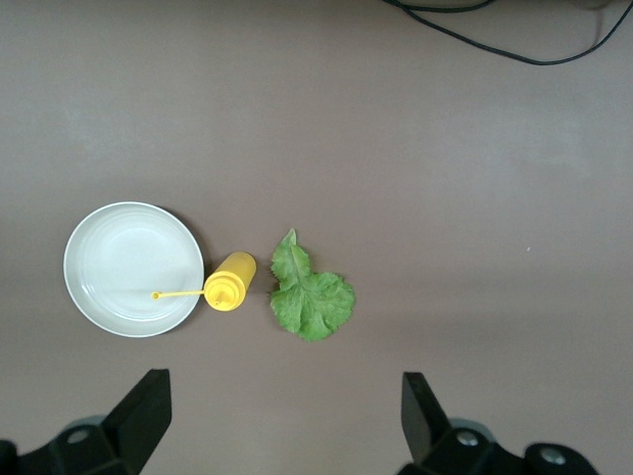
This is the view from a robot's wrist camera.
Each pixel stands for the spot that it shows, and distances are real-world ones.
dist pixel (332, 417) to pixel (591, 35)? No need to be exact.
Approx. 69 centimetres
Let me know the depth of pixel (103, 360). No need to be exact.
Approx. 61 centimetres
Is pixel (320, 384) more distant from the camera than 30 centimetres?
Yes
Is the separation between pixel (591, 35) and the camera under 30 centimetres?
No
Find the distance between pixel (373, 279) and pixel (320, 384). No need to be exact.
Approx. 19 centimetres
